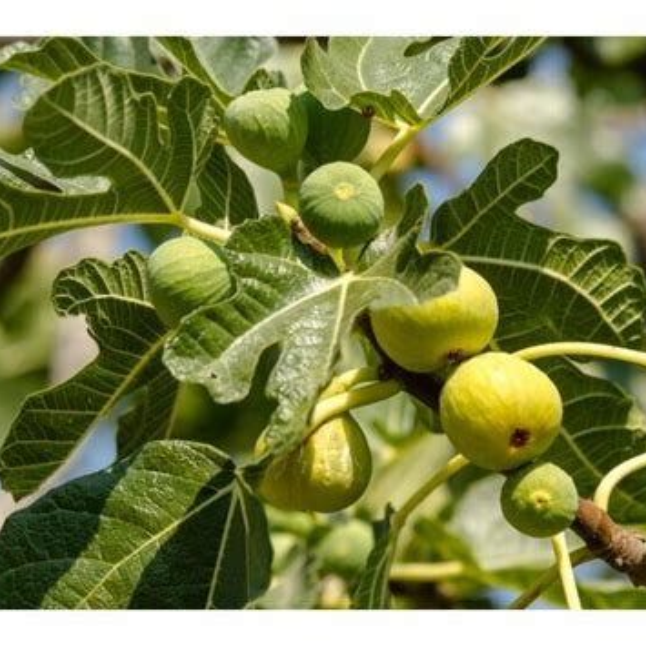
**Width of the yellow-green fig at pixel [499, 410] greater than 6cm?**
No

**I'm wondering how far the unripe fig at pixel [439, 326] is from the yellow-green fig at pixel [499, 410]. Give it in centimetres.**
3.8

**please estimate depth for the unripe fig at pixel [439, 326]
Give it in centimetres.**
88.4

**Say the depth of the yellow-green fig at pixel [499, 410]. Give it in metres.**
0.877

